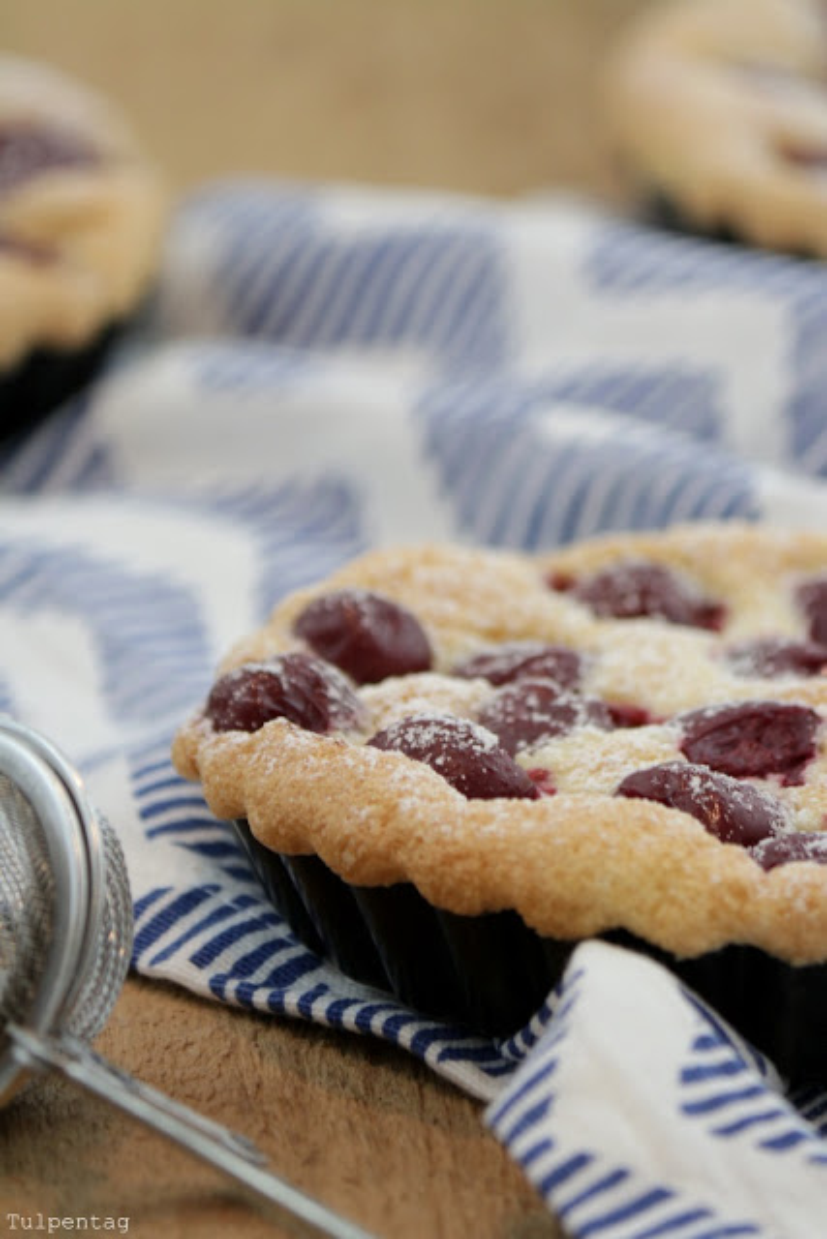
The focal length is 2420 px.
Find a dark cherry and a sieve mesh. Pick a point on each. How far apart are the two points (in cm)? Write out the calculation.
Dark cherry: pixel (459, 755), depth ≈ 32.1 cm
Sieve mesh: pixel (107, 943), depth ≈ 30.9 cm
Offset in the image plane ≈ 5.1 cm
Depth offset = 32.1 − 30.9 = 1.2 cm
Straight-line distance = √(offset in the image plane² + depth offset²) = √(5.1² + 1.2²) = 5.2 cm
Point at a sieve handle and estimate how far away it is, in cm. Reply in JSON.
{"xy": [177, 1125], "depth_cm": 28.5}
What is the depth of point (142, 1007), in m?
0.34
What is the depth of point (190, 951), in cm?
34.0
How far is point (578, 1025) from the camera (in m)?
0.28
